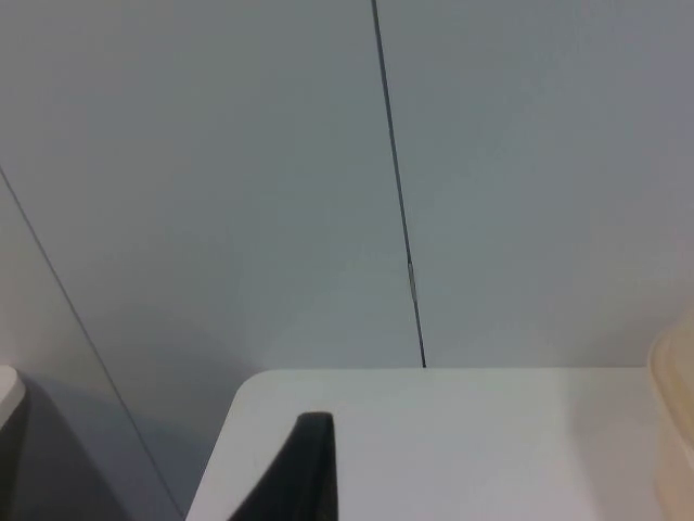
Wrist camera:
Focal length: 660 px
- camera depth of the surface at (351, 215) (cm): 63
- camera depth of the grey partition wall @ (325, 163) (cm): 60
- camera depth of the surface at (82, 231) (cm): 69
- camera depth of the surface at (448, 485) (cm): 61
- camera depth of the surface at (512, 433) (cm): 65
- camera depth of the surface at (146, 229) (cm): 68
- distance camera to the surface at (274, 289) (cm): 70
